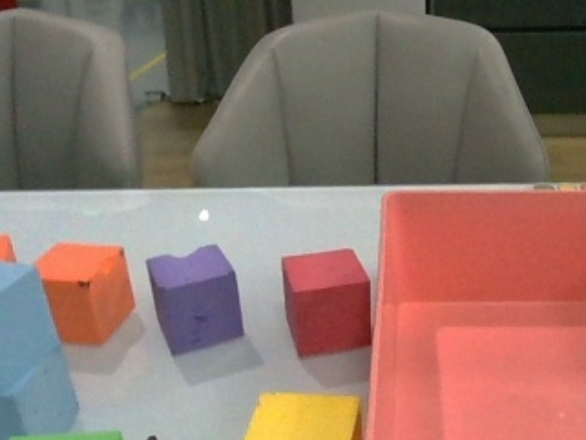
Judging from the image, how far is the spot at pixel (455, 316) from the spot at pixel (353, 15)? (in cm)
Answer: approximately 61 cm
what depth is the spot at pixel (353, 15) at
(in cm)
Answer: approximately 108 cm
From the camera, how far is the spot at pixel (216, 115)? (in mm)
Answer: approximately 1029 mm
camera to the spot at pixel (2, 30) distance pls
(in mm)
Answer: approximately 1163 mm
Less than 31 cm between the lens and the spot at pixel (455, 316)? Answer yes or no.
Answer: no
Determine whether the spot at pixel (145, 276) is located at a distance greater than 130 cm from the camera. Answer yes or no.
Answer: no
